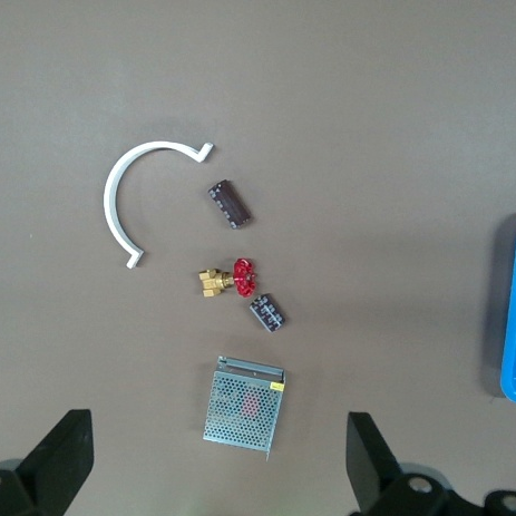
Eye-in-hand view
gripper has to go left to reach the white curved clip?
yes

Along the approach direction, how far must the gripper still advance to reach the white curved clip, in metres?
0.408 m

